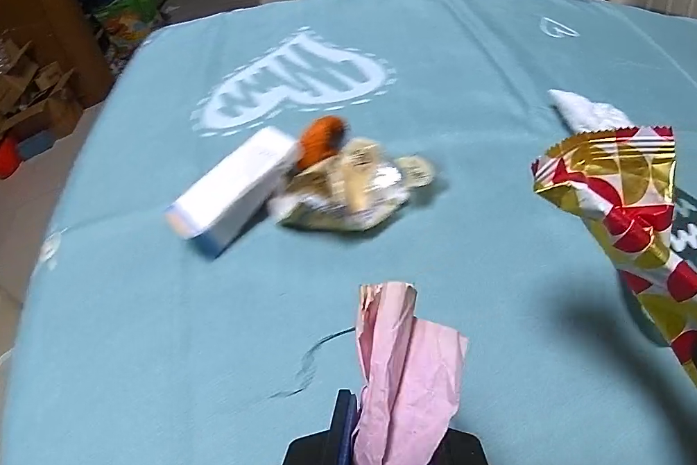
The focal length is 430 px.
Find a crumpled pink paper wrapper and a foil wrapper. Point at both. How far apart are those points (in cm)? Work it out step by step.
Crumpled pink paper wrapper: pixel (407, 368), depth ~ 9.4 cm
Foil wrapper: pixel (625, 209), depth ~ 13.5 cm
Offset in the image plane ~ 9.5 cm
Depth offset = 13.5 - 9.4 = 4.1 cm
Total distance = sqrt(offset in the image plane**2 + depth offset**2) = sqrt(9.5**2 + 4.1**2) = 10.3 cm
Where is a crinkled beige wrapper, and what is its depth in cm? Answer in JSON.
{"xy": [354, 191], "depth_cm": 23.1}
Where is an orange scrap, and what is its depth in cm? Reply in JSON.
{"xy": [319, 135], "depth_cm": 25.1}
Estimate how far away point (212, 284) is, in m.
0.231
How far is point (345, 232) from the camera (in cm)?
24.4
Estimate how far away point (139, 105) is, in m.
0.331
